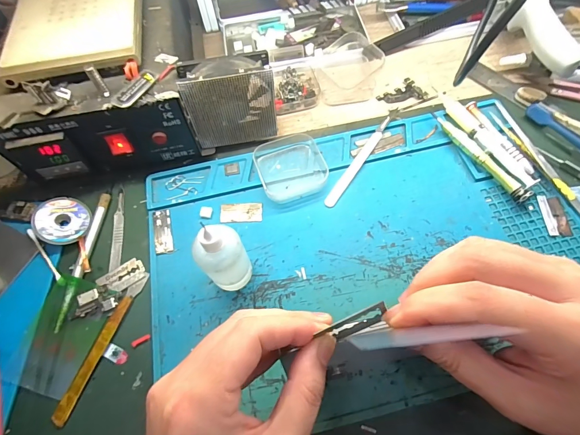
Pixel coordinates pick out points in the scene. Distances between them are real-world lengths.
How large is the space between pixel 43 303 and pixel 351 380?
25.8cm

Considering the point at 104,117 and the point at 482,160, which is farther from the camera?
the point at 482,160

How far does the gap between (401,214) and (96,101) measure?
276mm

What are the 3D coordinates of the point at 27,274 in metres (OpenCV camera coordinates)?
(-0.227, 0.049, 0.286)

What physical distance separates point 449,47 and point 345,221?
27.0cm

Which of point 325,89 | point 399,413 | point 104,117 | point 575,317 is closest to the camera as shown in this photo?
point 575,317

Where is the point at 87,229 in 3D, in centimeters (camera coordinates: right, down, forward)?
(-18.7, 1.1, 30.4)

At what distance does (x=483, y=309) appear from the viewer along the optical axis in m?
0.139

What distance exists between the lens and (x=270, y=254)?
29.1 centimetres

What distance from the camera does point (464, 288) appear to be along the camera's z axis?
0.147 metres

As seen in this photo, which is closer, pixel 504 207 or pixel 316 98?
pixel 504 207

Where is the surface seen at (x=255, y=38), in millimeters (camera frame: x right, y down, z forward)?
(-43, -226, 418)

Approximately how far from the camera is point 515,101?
0.352 metres

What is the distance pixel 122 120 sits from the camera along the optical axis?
275mm

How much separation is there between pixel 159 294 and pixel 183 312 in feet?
0.088

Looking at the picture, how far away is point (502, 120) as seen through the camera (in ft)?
1.085

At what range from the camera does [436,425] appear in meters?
0.228

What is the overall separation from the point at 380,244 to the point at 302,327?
145mm

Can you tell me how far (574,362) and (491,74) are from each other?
0.353 m

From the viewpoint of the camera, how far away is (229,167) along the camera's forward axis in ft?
1.086

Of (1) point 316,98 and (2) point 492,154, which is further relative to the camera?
(1) point 316,98

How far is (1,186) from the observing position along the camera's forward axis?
338mm

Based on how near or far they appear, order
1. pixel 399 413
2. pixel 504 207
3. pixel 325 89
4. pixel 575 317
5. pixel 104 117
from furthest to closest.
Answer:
pixel 325 89
pixel 504 207
pixel 104 117
pixel 399 413
pixel 575 317
